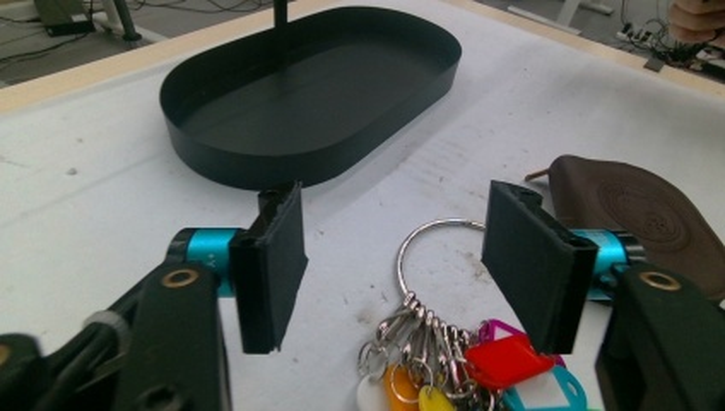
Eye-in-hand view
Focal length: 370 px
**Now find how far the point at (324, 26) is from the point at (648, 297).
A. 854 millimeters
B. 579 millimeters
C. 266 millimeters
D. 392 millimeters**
D.

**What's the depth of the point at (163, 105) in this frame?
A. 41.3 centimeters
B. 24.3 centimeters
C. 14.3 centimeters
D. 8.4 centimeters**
B.

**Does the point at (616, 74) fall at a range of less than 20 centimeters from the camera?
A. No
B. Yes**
A.

